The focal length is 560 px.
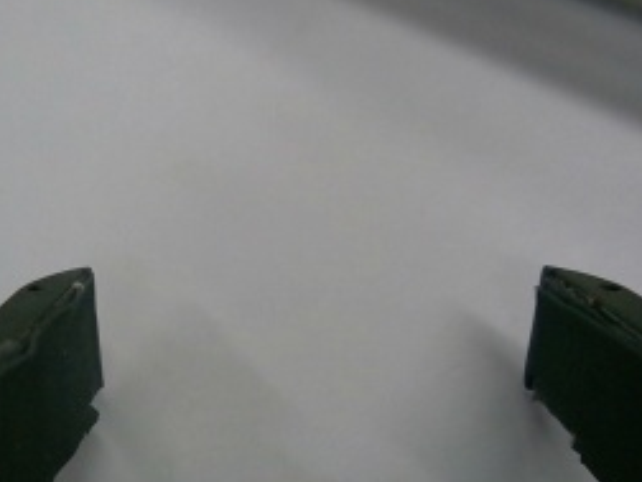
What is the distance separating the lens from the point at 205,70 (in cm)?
15.0

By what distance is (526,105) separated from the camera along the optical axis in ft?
0.482

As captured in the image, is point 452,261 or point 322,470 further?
point 452,261

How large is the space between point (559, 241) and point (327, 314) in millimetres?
54

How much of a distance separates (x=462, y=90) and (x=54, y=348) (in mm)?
119

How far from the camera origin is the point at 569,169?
136mm

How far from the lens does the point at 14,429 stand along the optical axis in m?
0.059

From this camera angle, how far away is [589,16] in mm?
167

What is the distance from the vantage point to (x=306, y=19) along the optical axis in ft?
0.532

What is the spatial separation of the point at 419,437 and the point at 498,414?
0.051ft

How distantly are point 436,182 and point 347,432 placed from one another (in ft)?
0.203

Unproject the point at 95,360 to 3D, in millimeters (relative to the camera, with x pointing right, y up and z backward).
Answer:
(-36, -19, -85)

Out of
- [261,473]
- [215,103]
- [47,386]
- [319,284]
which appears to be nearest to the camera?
[47,386]

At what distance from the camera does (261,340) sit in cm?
10.9

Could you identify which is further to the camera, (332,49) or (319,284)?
(332,49)

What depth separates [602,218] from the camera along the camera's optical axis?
0.129 metres

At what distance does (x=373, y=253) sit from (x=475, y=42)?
0.248ft

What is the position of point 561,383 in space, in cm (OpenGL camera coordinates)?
(3.5, -2.1, -8.3)

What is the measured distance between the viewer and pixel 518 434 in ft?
0.335

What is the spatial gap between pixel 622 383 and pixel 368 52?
0.111 meters

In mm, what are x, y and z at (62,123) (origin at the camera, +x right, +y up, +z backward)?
(-66, 30, -137)

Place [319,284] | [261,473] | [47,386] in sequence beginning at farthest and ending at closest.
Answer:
[319,284] → [261,473] → [47,386]

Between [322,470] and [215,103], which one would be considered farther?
[215,103]
